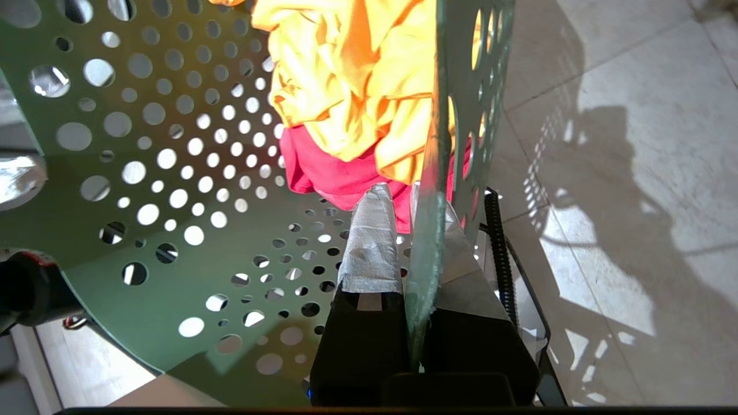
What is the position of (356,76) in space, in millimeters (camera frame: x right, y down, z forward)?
(-8, -90, 250)

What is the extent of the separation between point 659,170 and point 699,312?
0.254m

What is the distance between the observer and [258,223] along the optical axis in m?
0.294

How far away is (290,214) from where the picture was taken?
12.19 inches

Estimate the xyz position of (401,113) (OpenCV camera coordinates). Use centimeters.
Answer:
(2.3, -6.9, 26.4)

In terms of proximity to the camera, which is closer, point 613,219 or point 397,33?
point 397,33

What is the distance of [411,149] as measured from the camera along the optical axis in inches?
10.78

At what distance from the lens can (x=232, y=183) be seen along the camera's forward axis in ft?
0.957

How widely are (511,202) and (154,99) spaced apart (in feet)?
2.068

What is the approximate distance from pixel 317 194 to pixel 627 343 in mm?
686

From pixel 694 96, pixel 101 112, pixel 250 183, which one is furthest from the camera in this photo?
pixel 694 96

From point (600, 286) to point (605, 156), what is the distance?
0.243 metres

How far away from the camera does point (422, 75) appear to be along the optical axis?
0.240 metres

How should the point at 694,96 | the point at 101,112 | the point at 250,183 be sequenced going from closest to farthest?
the point at 101,112
the point at 250,183
the point at 694,96

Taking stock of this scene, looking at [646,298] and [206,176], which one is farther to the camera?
[646,298]

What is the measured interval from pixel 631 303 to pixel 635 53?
1.416 feet

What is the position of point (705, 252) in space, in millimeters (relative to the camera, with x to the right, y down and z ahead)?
(552, 71, 591)

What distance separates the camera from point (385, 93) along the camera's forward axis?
0.250 metres

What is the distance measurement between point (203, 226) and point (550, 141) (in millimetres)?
607

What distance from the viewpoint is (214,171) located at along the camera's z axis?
27.9cm

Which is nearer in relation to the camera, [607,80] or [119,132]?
[119,132]

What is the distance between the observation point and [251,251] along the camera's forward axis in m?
0.286

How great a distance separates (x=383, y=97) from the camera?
0.835 feet
